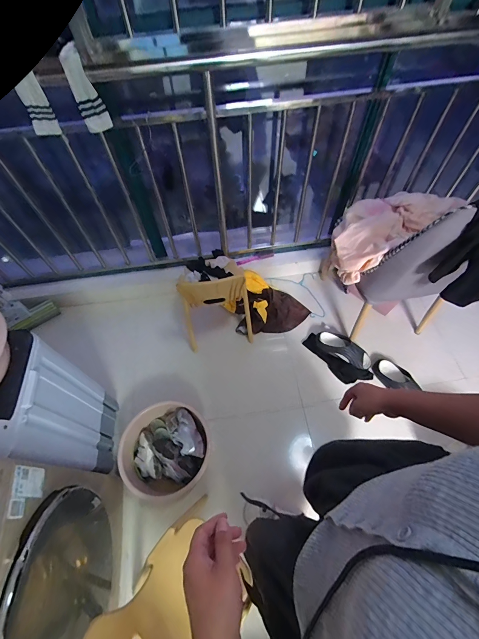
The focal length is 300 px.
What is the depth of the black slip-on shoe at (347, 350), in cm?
150.4
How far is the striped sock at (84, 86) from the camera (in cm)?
89.3
